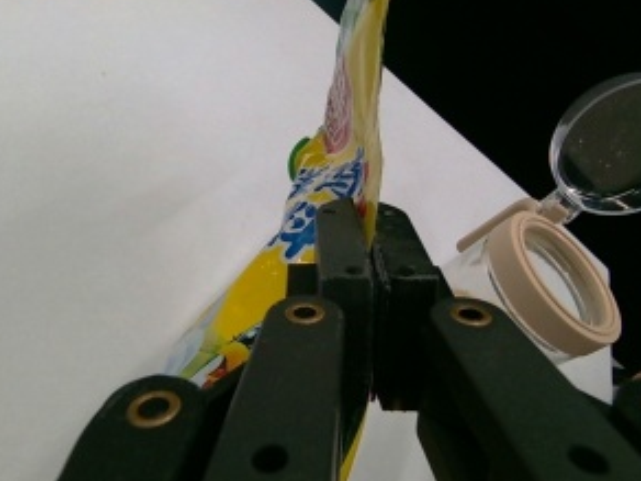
Input: How far off is pixel <286, 137> from whoever took this picture in inches? A rough figure will do. Write numbers in words.
Output: fourteen inches
Input: If I'm looking through this camera, how far away is pixel <315, 385> in inches? A rough figure will do. Write numbers in words.
Output: two inches
Input: If you stretched a string from pixel <437, 214> straight to pixel <595, 148>, how long would it be in inches? A rough figure will do. Write numbers in words.
Output: six inches
Input: Depth to pixel <437, 214>, please. Report lengths in inches. A rough figure will do. Write numbers in words.
Output: sixteen inches
Input: depth from camera for pixel <47, 216>
Report lengths in inches. A rough figure will do. Write numbers in words.
Output: eight inches
Input: Find how much deeper pixel <413, 405> is than pixel <503, 365> in this image. Report lengths in inches. A rough figure will do. Write numbers in words.
Output: one inch
Input: Please determine how far apart pixel <286, 137> and pixel <315, 385> are. Report lengths in inches. A rough figure will do. Write numbers in words.
Output: twelve inches
Input: Estimate how far from the lens pixel <595, 148> is. Report lengths in inches. A rough figure will do. Write numbers in words.
Output: eleven inches
